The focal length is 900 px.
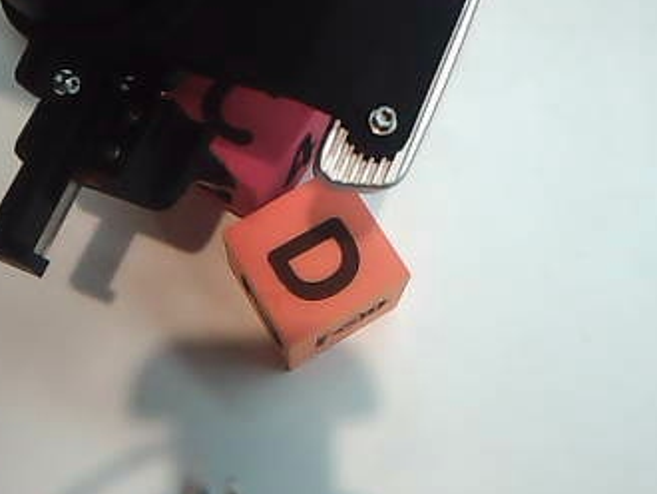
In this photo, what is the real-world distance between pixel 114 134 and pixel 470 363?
0.19 m

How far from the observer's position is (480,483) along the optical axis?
0.36 metres

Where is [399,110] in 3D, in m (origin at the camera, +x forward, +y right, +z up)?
(0.217, 0.017, 0.033)

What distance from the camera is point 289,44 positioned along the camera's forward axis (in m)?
0.22

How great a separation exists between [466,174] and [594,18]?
100 mm

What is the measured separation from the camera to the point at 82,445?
355 mm

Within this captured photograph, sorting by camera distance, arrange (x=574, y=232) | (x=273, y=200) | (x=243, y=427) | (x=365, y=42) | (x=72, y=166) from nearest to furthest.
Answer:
(x=365, y=42) → (x=72, y=166) → (x=273, y=200) → (x=243, y=427) → (x=574, y=232)

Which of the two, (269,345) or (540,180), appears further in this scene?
(540,180)

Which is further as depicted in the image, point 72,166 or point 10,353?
point 10,353

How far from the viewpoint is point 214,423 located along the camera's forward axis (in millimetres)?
360

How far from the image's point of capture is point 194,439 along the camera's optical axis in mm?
358

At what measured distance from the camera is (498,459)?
362 millimetres

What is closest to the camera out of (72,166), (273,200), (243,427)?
(72,166)

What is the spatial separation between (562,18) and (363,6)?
0.23 meters

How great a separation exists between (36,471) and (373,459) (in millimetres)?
129

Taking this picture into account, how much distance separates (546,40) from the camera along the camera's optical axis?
0.41 metres

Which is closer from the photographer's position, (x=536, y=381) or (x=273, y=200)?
(x=273, y=200)

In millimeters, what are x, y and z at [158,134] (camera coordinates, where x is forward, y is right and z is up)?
(249, -47, 31)

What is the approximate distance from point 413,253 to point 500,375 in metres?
0.06

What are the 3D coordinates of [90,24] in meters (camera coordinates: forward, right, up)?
(0.227, -0.061, 0.057)

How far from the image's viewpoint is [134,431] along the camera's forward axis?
357 mm

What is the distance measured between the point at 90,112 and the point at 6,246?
42 mm

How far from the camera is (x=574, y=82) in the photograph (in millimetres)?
407
